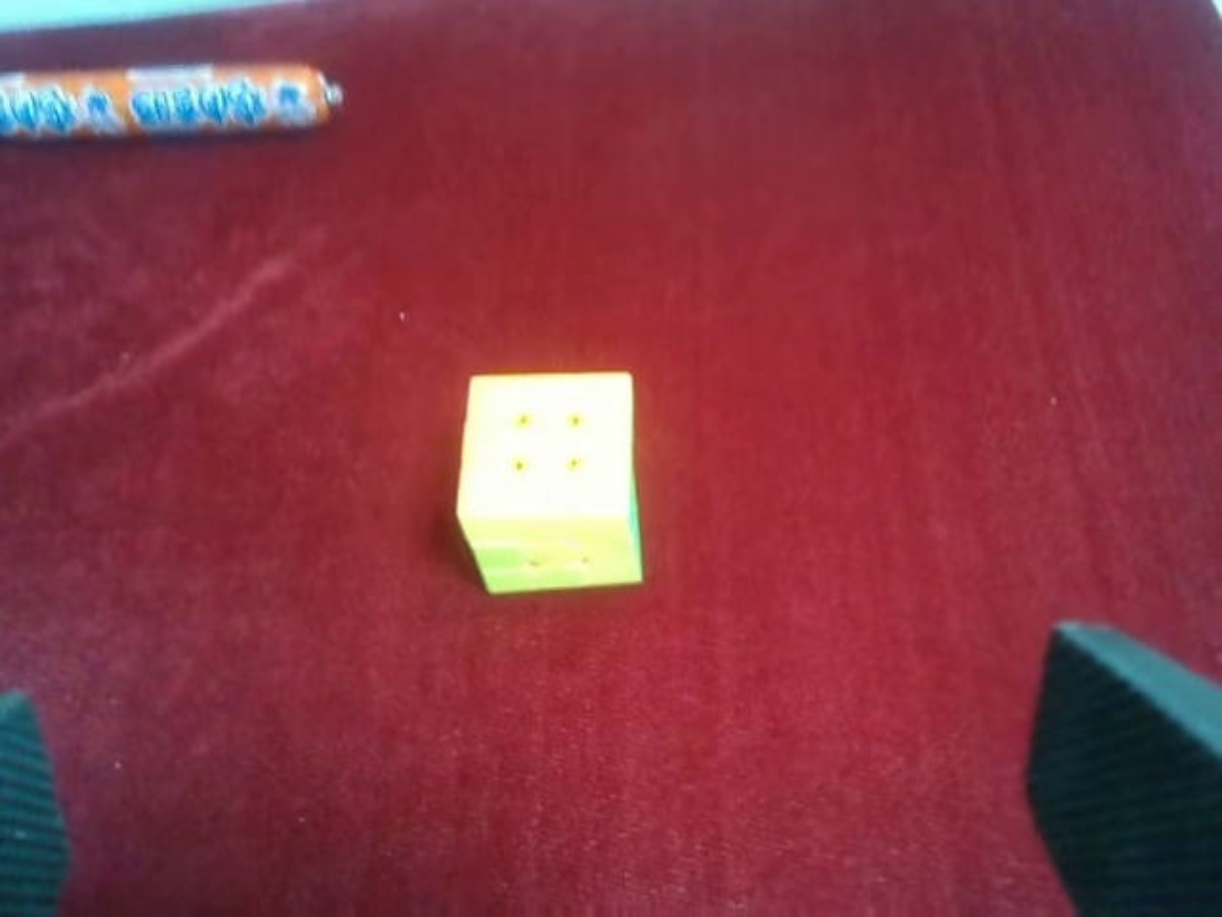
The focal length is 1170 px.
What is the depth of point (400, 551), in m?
0.42
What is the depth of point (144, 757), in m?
0.39
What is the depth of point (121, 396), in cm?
47.3
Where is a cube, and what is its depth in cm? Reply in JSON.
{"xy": [545, 482], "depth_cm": 36.7}
